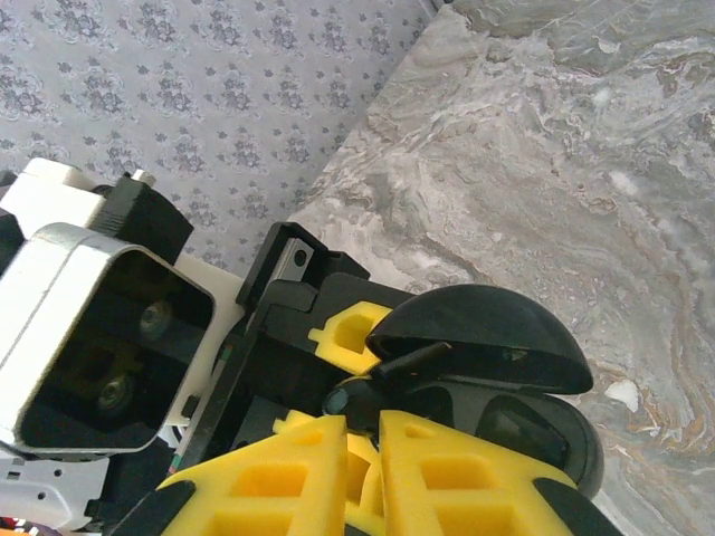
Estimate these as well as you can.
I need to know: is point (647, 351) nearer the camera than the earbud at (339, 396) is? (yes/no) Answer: No
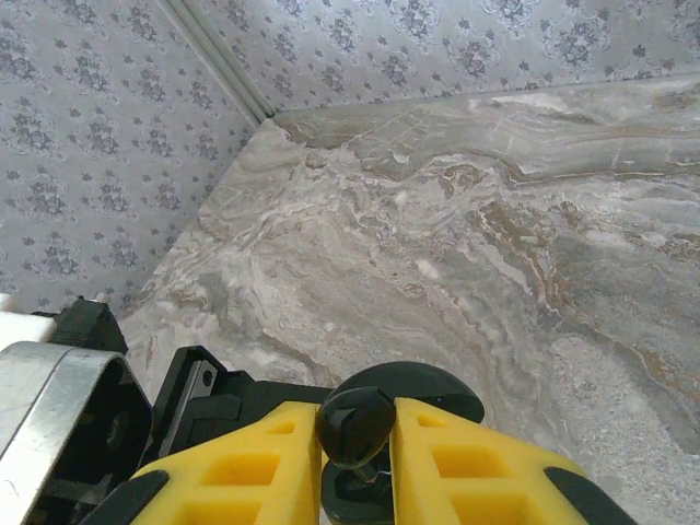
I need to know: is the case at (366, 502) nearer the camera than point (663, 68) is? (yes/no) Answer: Yes
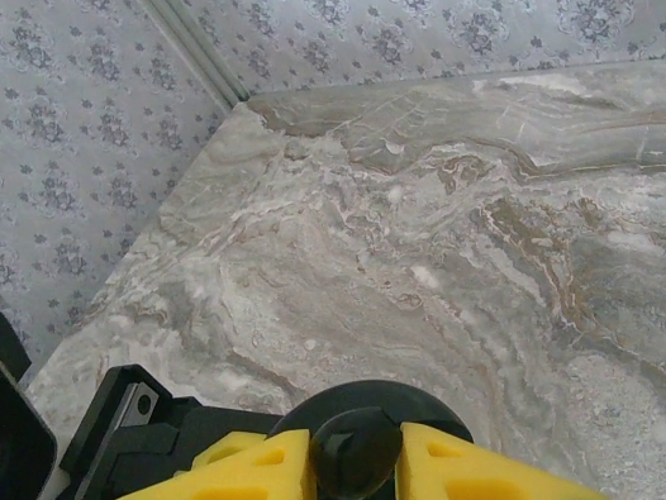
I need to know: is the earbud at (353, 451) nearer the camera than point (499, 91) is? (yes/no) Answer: Yes
